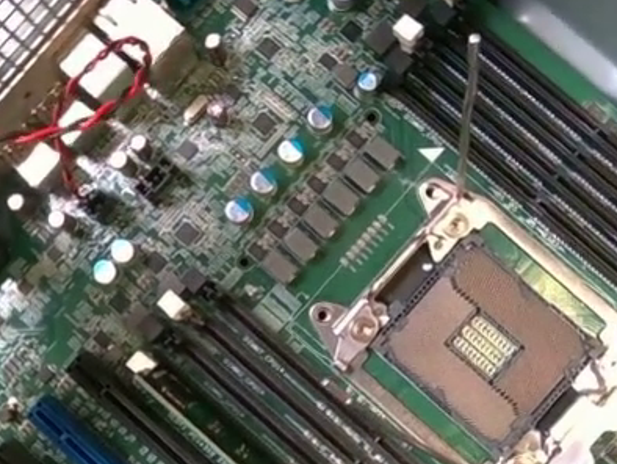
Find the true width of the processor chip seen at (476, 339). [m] About 0.059 m.
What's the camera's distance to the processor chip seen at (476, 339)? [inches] About 8.2 in.
